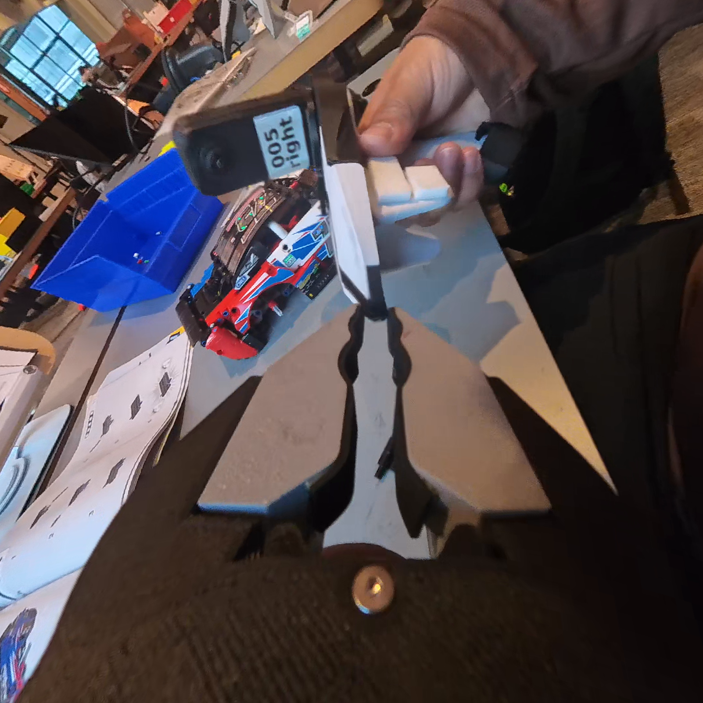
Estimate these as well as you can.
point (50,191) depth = 481.7 centimeters
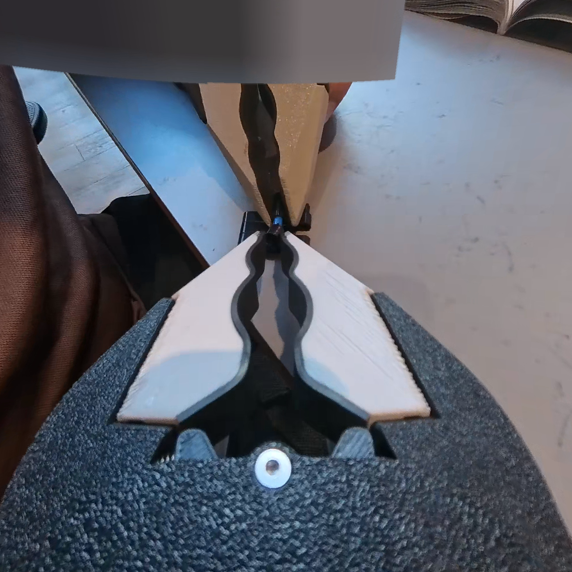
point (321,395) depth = 7.0 centimeters
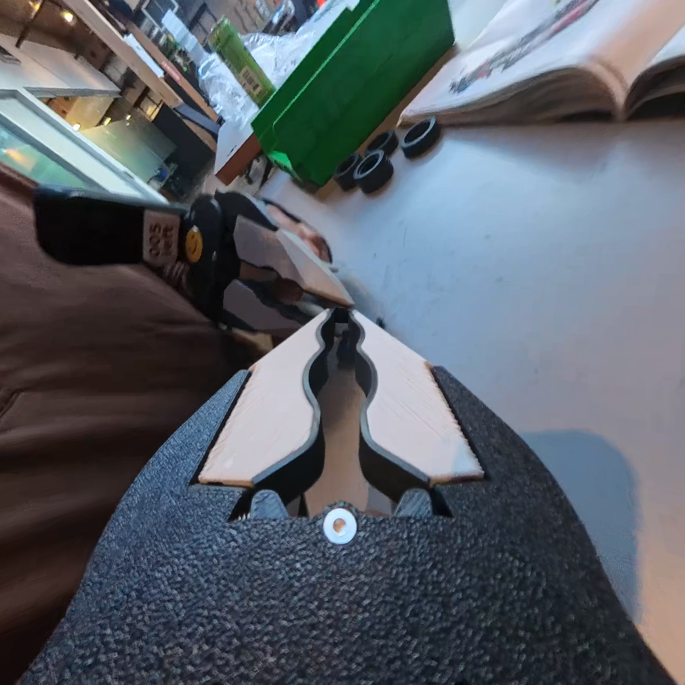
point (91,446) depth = 20.0 centimeters
